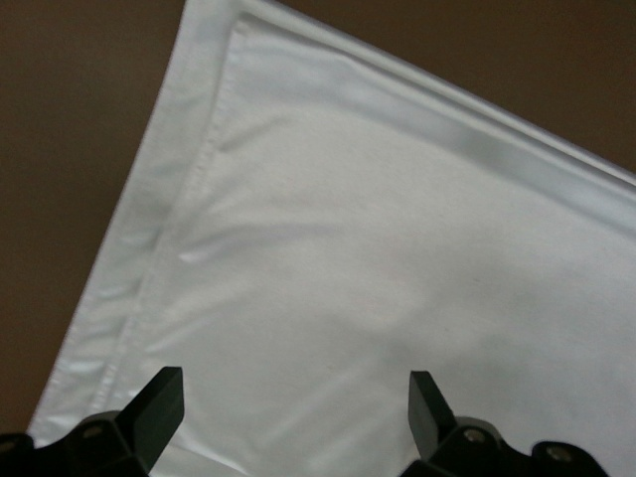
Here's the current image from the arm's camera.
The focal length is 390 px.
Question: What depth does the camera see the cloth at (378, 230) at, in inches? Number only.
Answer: 12.1

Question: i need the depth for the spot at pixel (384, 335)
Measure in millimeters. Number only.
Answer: 320

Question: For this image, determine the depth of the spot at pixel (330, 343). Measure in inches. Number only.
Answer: 12.7

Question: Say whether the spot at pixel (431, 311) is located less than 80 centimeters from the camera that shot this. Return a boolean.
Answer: true

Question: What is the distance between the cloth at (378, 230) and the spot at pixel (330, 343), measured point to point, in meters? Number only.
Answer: 0.102

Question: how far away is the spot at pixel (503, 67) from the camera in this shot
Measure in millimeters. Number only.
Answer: 287

